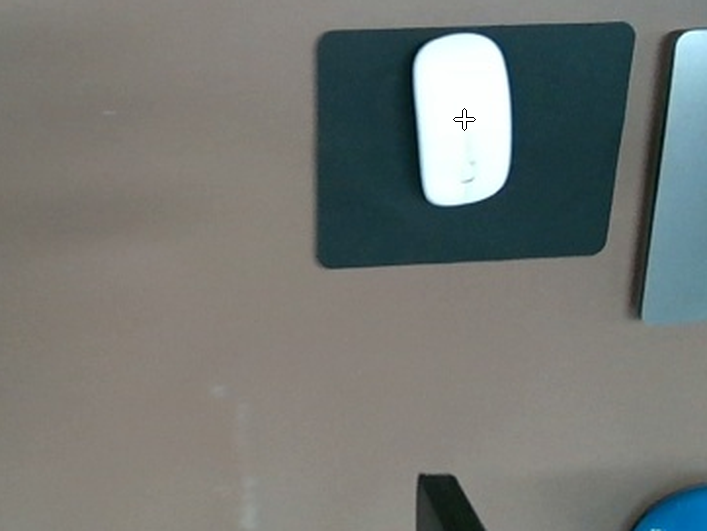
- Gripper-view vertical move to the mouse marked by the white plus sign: up
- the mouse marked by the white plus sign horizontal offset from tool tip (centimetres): 15.0 right
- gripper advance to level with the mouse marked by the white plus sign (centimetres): 32.9
